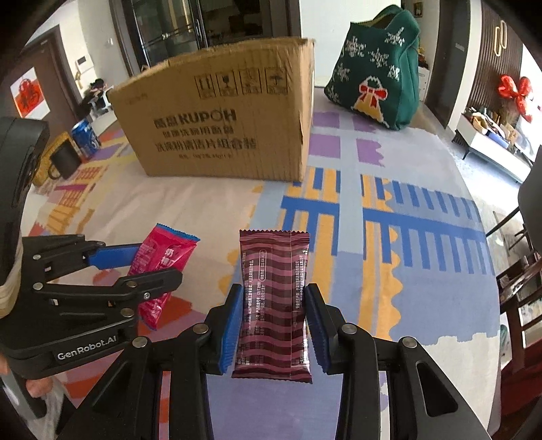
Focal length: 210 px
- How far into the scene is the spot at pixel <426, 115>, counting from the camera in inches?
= 75
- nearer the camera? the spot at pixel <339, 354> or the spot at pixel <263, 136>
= spot at pixel <339, 354>
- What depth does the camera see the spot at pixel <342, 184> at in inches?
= 9
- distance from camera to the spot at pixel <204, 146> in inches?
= 8
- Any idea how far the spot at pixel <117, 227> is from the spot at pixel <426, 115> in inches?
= 127
